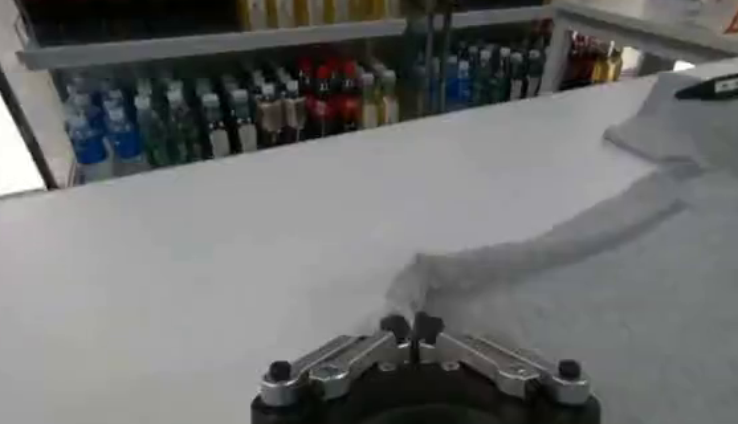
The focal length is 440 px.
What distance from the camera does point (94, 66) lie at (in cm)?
115.4

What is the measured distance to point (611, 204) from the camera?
1.111ft

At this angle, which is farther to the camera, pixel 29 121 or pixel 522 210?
pixel 29 121

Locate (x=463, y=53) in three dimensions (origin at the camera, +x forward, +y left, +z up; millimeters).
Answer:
(1427, -309, 519)

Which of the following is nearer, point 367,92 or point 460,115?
point 460,115

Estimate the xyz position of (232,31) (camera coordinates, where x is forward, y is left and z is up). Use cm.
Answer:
(103.4, 31.8, 42.3)

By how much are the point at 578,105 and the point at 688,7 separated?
2.840 feet

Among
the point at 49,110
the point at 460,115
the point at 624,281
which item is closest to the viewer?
the point at 624,281

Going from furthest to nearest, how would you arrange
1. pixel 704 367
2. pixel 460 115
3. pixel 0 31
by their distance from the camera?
pixel 0 31
pixel 460 115
pixel 704 367

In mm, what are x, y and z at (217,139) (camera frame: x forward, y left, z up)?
(1139, 388, 185)

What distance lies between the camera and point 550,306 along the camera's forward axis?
25.3 centimetres

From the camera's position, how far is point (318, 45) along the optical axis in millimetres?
1294

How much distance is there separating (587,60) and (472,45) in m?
0.467

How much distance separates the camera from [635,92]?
0.565 meters

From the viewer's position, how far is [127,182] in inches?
14.62

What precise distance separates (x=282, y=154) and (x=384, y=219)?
136 millimetres

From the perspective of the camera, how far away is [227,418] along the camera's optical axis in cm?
20.1

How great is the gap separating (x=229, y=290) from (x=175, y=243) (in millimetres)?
67

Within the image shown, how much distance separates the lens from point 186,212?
13.23 inches

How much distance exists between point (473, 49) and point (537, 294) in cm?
129.9

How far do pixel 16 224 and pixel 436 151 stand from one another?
0.342 metres

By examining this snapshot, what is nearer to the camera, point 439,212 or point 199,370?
point 199,370

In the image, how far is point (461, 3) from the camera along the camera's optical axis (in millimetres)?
1269
